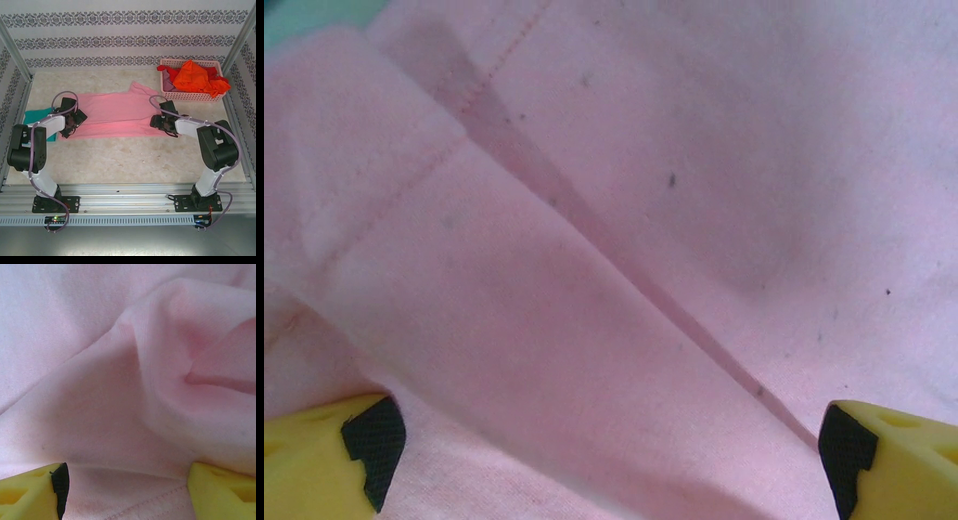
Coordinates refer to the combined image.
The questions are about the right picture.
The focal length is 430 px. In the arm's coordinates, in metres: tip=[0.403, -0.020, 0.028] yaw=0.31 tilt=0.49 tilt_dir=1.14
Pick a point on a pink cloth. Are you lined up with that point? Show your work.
Pink cloth: at (698, 162)
Spot straight below the gripper: (587, 392)
Gap right in the image ≈ 0.028 m
Gap up in the image ≈ 0.059 m
Image right, in the arm's axes = (cos(yaw), sin(yaw)) = (cos(0.31), sin(0.31)) = (0.952, 0.305)
Image up, in the arm's axes = (-sin(yaw), cos(yaw)) = (-0.305, 0.952)
Move = gap right × image right + gap up × image up = 0.028 × (0.952, 0.305) + 0.059 × (-0.305, 0.952) = (0.009, 0.065) m
Target = tip + move = (0.403, -0.020) + (0.009, 0.065) = (0.412, 0.045) m
Length of the move = √(0.009² + 0.065²) = 0.066 m
Lined up (within 0.02 m)? 0.066 ≥ 0.02, so no
